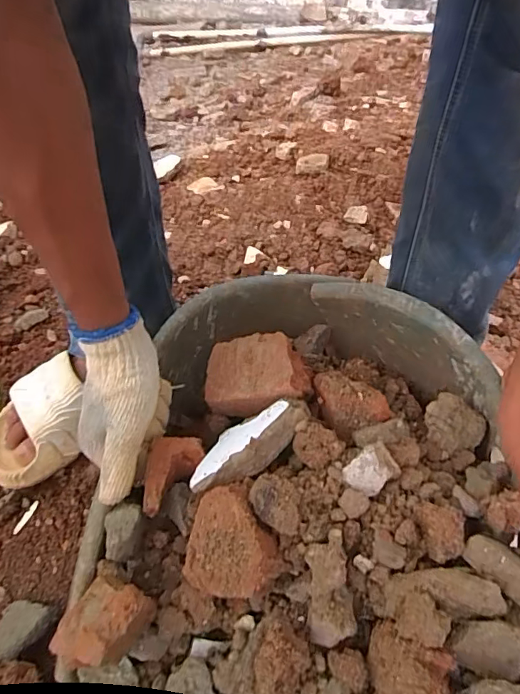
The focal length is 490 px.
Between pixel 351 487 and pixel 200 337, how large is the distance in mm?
239

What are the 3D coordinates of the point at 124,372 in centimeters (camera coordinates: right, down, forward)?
(-10.6, 2.0, 38.2)

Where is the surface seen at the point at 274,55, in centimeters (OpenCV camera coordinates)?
(5.8, -115.6, 194.0)

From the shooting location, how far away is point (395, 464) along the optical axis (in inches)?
14.59

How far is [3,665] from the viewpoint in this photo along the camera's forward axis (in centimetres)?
43.2

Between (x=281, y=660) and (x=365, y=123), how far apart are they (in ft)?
4.262

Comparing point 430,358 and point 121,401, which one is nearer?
point 121,401

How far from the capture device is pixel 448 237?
0.473m

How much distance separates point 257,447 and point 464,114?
32.7 cm

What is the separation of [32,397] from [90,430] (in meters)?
0.221

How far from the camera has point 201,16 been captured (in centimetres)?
230.3

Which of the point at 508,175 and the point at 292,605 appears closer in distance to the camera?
the point at 292,605

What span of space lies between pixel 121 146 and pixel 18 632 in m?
0.452

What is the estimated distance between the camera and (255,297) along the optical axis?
0.564 m

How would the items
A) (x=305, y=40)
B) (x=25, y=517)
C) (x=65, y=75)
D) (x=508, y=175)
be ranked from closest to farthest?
(x=65, y=75) → (x=508, y=175) → (x=25, y=517) → (x=305, y=40)

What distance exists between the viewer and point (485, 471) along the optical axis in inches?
15.35

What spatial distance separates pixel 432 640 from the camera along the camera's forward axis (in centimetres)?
30.4

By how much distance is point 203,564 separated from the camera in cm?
34.2

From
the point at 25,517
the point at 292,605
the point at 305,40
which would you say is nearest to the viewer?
the point at 292,605

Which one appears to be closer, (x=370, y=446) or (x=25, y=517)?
(x=370, y=446)

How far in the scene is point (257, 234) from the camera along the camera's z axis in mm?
952

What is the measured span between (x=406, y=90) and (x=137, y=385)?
1.541m

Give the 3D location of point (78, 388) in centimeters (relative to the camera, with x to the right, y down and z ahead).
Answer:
(-20.9, 4.8, 56.2)
